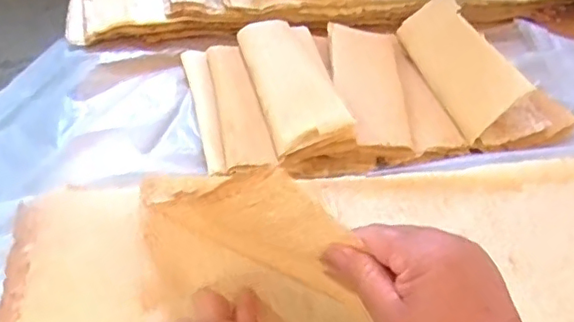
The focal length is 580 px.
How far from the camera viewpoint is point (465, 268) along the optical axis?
333 millimetres

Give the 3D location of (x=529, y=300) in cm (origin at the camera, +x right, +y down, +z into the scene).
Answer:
(22.1, 12.7, 53.3)

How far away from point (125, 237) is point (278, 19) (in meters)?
0.48

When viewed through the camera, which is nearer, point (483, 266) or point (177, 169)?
point (483, 266)

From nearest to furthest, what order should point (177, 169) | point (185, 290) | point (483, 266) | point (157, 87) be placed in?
point (483, 266), point (185, 290), point (177, 169), point (157, 87)

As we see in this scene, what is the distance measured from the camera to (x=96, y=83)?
82.3 centimetres

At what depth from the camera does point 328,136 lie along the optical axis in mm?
694

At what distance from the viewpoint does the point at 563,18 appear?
1023 millimetres

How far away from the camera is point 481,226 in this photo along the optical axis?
1.899 feet

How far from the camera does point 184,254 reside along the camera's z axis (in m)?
0.51

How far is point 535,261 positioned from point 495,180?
9.8 centimetres

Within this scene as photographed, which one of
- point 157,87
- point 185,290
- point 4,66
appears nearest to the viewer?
point 185,290

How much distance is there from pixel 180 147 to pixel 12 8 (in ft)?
4.28

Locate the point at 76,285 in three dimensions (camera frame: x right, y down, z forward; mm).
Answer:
(-180, 107, 500)

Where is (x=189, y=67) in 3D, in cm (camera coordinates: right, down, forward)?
(-14.0, -13.4, 83.9)

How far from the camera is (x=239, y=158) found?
27.61 inches

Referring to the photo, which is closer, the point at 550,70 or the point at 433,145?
the point at 433,145

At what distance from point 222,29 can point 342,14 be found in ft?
0.62

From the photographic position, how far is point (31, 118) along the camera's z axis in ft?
2.64

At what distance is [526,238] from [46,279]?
0.45 meters

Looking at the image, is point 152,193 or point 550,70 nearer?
point 152,193

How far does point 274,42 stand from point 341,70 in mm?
109

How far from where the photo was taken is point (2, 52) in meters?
1.63
